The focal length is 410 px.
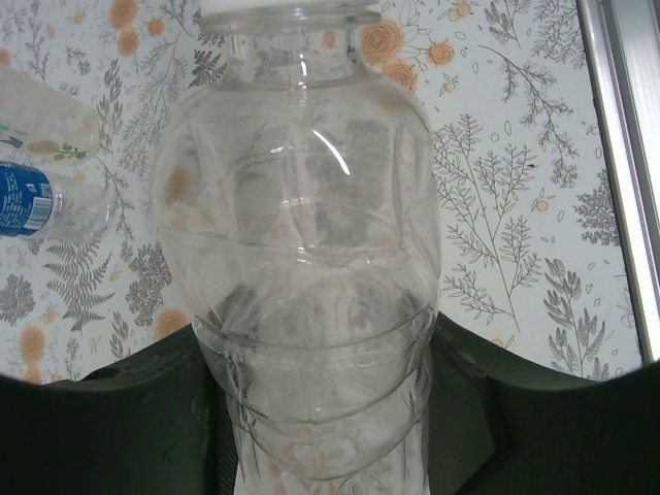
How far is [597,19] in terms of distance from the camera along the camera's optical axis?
0.958 feet

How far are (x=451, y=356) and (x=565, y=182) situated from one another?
261mm

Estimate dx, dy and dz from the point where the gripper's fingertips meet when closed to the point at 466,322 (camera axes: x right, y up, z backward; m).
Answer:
(0.105, -0.037, -0.155)

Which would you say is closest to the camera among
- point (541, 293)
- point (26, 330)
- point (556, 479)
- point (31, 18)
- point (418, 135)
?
point (556, 479)

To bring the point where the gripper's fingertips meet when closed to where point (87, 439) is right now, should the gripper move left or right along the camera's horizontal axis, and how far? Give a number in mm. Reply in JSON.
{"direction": "left", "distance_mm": 33}

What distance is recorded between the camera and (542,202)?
29.4 centimetres

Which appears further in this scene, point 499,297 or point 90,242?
point 90,242

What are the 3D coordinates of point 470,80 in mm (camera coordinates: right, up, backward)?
(114, 132, -318)

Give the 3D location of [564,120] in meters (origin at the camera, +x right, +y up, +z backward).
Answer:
(0.175, 0.094, -0.293)

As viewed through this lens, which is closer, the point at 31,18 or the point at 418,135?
the point at 418,135

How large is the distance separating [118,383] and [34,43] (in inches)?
23.68

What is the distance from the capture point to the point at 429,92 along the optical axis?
32.8 centimetres

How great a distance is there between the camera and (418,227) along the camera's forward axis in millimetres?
316

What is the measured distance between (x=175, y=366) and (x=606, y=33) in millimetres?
360

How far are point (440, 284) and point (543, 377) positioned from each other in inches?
9.69

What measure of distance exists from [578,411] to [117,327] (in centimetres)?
44.7

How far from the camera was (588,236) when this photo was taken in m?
0.28

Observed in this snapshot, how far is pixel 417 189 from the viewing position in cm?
31.9

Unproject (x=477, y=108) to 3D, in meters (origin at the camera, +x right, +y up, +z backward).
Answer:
(0.119, 0.109, -0.314)

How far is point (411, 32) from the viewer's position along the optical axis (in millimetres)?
337

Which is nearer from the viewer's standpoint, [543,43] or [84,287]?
[543,43]

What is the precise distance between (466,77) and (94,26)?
0.42 m

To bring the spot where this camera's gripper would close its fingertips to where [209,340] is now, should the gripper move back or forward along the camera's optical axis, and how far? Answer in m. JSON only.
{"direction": "back", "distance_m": 0.052}

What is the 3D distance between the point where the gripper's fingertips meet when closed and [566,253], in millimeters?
219

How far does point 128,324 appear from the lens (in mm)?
409

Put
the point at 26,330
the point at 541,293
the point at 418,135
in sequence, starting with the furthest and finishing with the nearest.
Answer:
the point at 26,330, the point at 418,135, the point at 541,293

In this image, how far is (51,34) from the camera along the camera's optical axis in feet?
1.59
